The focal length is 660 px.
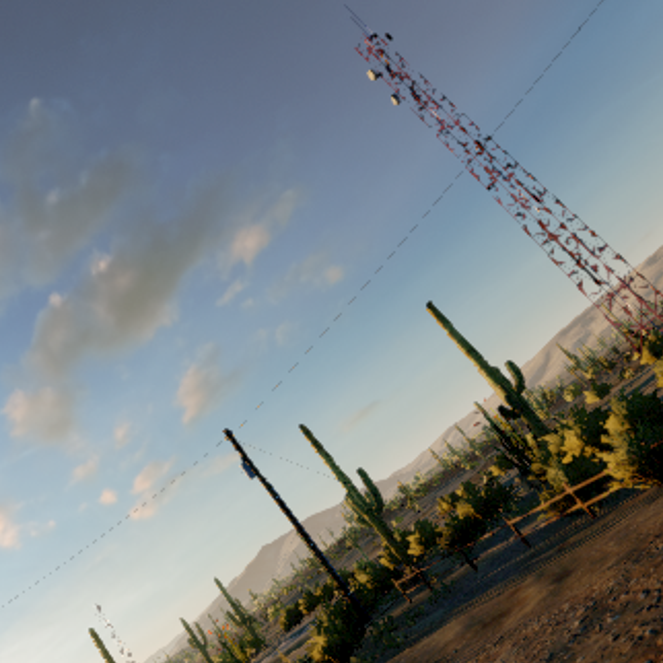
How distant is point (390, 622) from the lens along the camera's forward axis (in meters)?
22.1

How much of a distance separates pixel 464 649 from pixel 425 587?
39.0 ft

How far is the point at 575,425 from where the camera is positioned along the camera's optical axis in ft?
82.2

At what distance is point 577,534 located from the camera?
16.1 meters

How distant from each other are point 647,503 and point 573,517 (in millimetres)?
4375

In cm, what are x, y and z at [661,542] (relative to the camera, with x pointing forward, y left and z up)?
(1064, -514, -340)

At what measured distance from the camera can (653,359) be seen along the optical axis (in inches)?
2670

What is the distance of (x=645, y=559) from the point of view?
33.5ft

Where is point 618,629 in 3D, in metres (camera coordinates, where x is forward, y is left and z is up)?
(8.21, -3.51, -3.73)

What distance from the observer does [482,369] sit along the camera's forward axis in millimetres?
30121

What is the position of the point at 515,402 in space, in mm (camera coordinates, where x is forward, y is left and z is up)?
(28939, -7731, -3258)

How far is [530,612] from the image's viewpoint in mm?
12030

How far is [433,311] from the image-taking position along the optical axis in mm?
31065

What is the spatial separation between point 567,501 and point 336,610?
9.38 metres

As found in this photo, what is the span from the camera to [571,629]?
951cm
